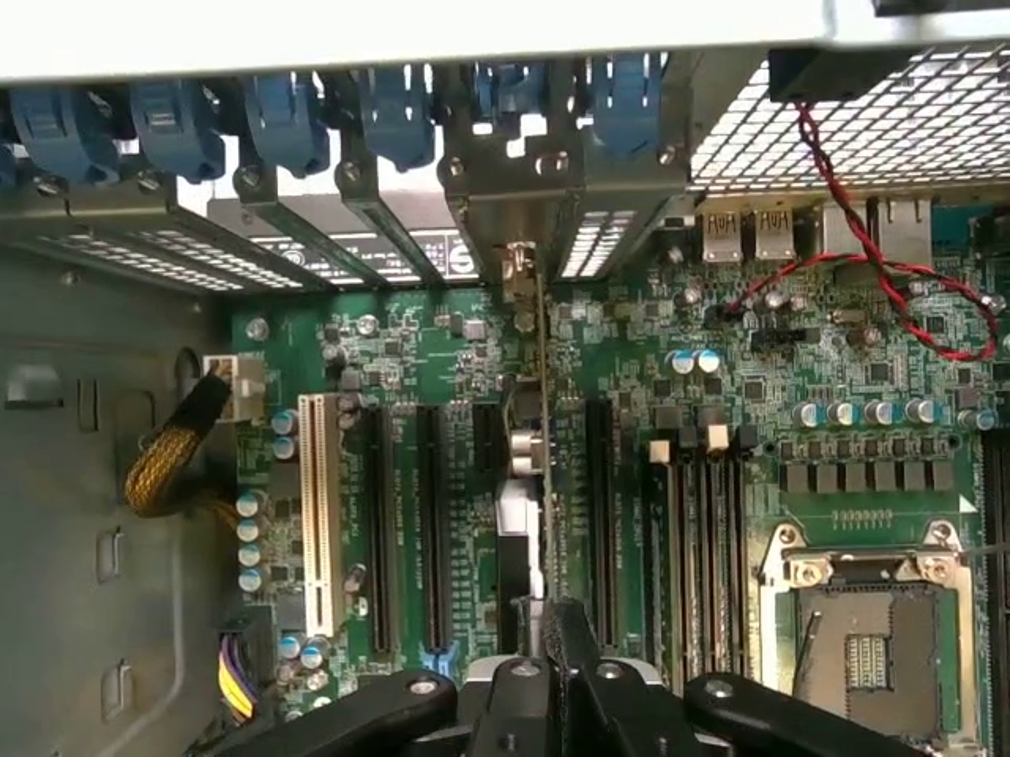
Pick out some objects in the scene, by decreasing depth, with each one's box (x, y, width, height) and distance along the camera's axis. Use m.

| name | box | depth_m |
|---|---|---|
| green motherboard | [234, 259, 767, 495] | 0.227 |
| black expansion slot | [415, 405, 36, 248] | 0.227 |
| black expansion slot | [363, 407, 35, 246] | 0.227 |
| blue silver capacitor | [270, 408, 28, 27] | 0.226 |
| blue silver capacitor | [271, 437, 27, 25] | 0.226 |
| blue silver capacitor | [235, 489, 32, 28] | 0.226 |
| black expansion slot | [724, 449, 26, 226] | 0.225 |
| blue silver capacitor | [238, 544, 24, 24] | 0.225 |
| black expansion slot | [584, 397, 35, 253] | 0.223 |
| black expansion slot | [982, 429, 28, 325] | 0.222 |
| blue silver capacitor | [666, 350, 30, 25] | 0.220 |
| white expansion slot | [298, 394, 46, 243] | 0.219 |
| blue plastic clip | [475, 63, 71, 60] | 0.111 |
| blue plastic clip | [358, 66, 76, 106] | 0.108 |
| blue plastic clip | [9, 87, 111, 98] | 0.108 |
| blue plastic clip | [129, 80, 97, 105] | 0.108 |
| blue plastic clip | [243, 73, 87, 105] | 0.108 |
| blue plastic clip | [592, 54, 71, 104] | 0.104 |

